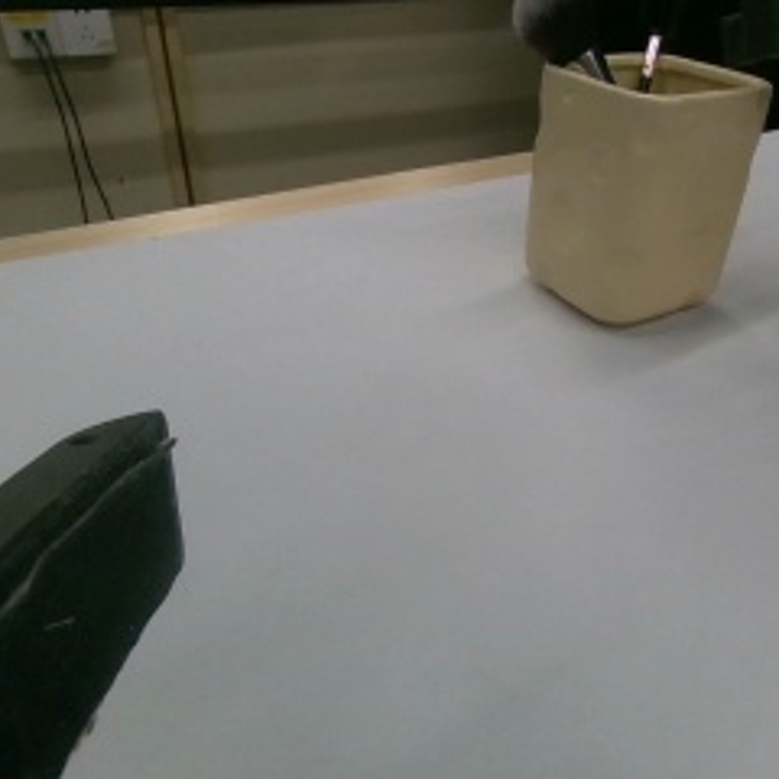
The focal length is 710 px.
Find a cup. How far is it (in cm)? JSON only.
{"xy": [644, 154], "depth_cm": 28.8}
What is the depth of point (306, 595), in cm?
20.7
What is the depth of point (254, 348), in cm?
31.5
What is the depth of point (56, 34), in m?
1.203
